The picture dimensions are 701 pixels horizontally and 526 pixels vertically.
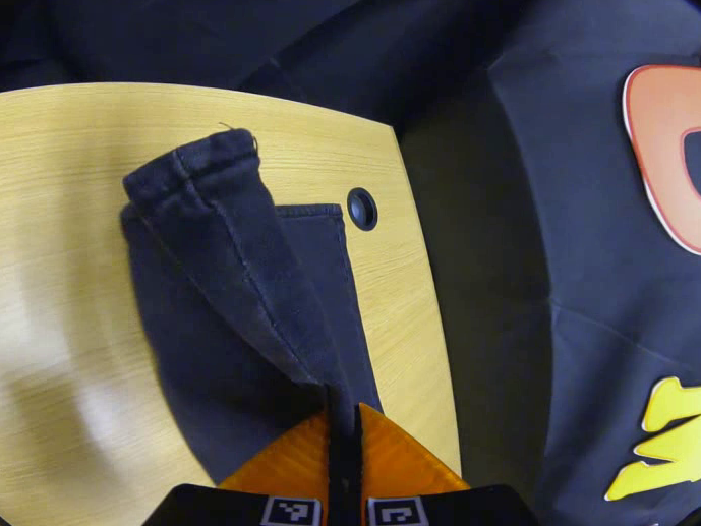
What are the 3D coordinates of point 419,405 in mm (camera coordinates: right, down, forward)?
(91, 211, 381)

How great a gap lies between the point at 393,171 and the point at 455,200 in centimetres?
10.0

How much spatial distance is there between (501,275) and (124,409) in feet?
1.300

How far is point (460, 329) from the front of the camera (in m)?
0.433

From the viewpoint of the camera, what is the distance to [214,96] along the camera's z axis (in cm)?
22.2

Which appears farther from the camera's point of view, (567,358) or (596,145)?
(567,358)

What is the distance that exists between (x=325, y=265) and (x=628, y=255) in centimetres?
32.8

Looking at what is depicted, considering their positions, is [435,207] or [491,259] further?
[435,207]

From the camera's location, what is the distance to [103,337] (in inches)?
5.42

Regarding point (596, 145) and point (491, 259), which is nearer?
point (596, 145)

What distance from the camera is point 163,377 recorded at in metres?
0.160

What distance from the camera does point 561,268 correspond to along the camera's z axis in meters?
0.308

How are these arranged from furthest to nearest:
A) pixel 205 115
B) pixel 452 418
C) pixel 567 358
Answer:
pixel 452 418 → pixel 567 358 → pixel 205 115

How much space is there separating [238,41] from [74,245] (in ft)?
1.499

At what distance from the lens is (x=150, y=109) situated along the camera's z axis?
17.7 centimetres

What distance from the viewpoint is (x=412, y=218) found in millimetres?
448

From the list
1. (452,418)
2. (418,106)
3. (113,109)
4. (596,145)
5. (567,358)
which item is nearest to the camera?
(113,109)

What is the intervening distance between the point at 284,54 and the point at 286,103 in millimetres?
240

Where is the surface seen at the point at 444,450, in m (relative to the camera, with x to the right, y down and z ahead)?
(0.152, 0.341, 0.428)

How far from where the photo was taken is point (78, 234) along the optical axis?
135mm

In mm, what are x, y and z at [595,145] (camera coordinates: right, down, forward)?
(265, -149, 258)

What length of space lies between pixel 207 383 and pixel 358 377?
0.157 meters

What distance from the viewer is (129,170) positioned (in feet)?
0.540
